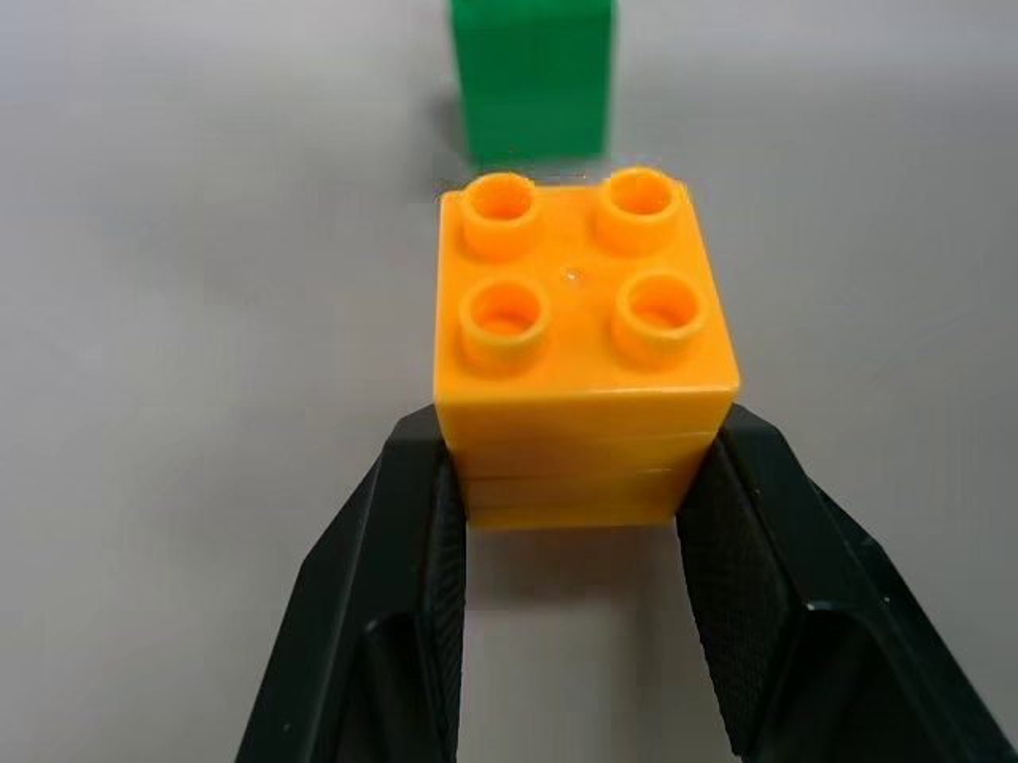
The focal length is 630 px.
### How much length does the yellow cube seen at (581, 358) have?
Estimated 4.9cm.

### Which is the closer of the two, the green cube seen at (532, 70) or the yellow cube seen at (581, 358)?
The yellow cube.

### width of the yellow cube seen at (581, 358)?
Somewhere near 3.4cm.

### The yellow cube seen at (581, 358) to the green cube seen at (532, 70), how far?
That's roughly 7.9cm.

